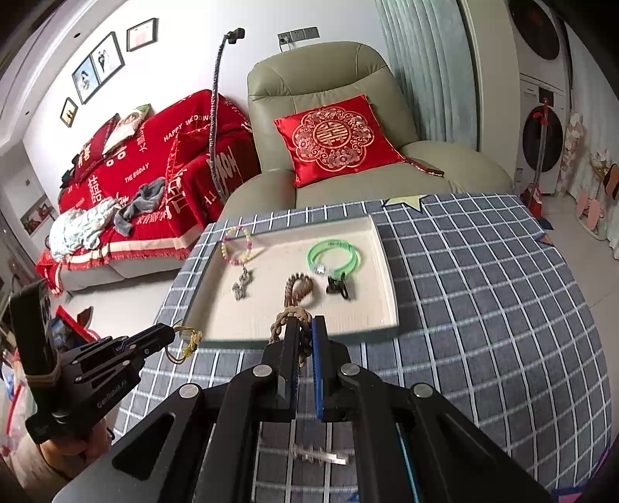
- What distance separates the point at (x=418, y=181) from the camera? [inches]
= 24.8
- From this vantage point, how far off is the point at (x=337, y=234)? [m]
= 0.409
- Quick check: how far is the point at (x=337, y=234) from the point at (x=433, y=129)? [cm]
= 96.9
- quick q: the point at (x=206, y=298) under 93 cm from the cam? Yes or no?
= Yes.
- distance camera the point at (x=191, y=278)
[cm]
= 44.0
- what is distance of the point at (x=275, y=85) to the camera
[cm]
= 89.2
